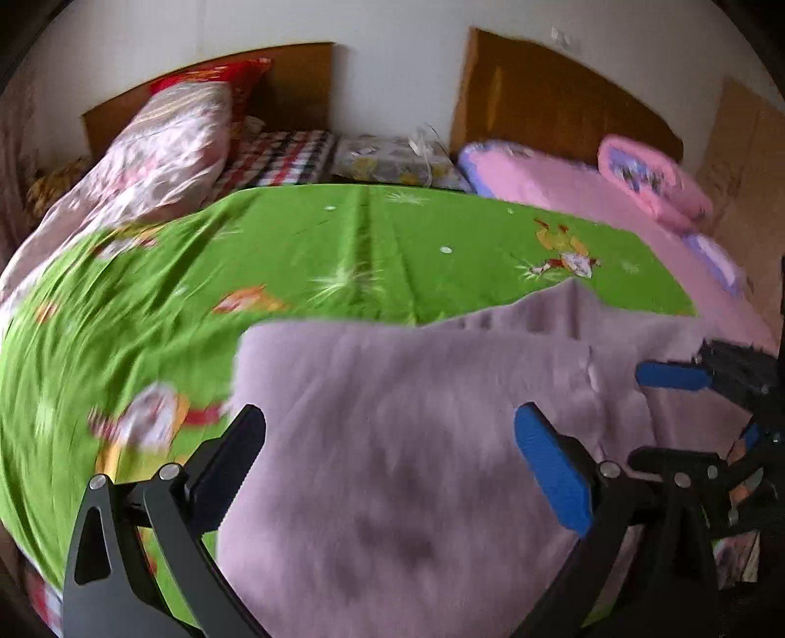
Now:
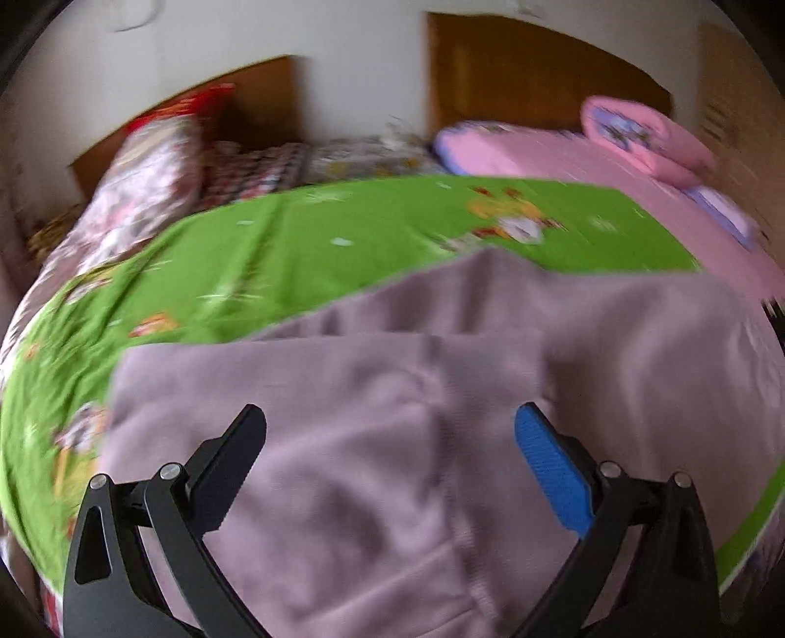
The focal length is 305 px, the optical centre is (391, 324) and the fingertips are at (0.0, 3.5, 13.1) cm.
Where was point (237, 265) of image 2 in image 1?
[347, 253]
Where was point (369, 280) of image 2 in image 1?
[486, 291]
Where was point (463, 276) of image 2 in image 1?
[564, 299]
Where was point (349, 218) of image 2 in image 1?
[438, 226]
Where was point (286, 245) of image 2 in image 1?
[394, 242]
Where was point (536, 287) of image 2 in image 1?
[605, 316]
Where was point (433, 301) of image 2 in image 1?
[551, 317]
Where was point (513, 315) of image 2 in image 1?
[595, 336]
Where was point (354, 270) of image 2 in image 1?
[467, 278]
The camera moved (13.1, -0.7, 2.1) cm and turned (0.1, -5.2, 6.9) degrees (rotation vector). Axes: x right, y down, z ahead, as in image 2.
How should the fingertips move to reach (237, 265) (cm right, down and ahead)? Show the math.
Same point in image 1: (347, 253)
Lens distortion: too large to triangulate
Depth by eye ≈ 29.3 cm
Right of the camera ≈ -16.6 cm
Down from the camera ≈ -6.4 cm
From the fingertips = (right, down, depth) - fingertips = (-16.6, -6.4, 29.3) - (0.0, 3.5, 13.1) = (-16.6, -9.9, 16.2) cm
Between the fingers? no
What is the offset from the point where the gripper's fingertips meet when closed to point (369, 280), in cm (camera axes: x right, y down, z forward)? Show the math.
Same point in image 1: (486, 291)
Lens distortion: small
With the camera's turn undone = (486, 291) rotated by (-0.1, 5.2, -6.9) degrees = (512, 277)
Parallax in x = 512 - 369 = 143 px
Pixels from centre = 512 - 391 = 121 px
Depth = (focal length × move right - pixels from centre × move ahead) / parallax = (305 × 13.1 - 121 × 2.1) / 143 = (3995.5 - 254.1) / 143 = 3741.4 / 143 = 26.2 cm
Right of the camera = (x - centre x) × depth / focal length = (369 - 391) × 26.2 / 305 = -1.9 cm
Down from the camera = (y - centre y) × depth / focal length = (280 - 324) × 26.2 / 305 = -3.8 cm
From the fingertips = (right, down, depth) - fingertips = (-1.9, -3.8, 26.2) - (0.0, 3.5, 13.1) = (-1.9, -7.3, 13.1) cm
Between the fingers? no
